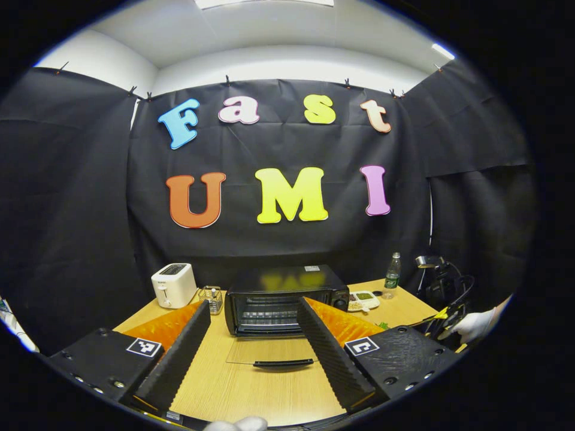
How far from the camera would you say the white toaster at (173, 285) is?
Approx. 51.1 cm.
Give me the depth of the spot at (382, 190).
Approx. 88.0 cm.
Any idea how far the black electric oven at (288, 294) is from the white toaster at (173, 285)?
Approx. 39.6 cm.
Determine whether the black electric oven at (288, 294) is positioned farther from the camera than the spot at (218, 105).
No.
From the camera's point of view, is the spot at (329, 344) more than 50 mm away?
Yes.
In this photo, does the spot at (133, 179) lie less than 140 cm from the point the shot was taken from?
Yes.
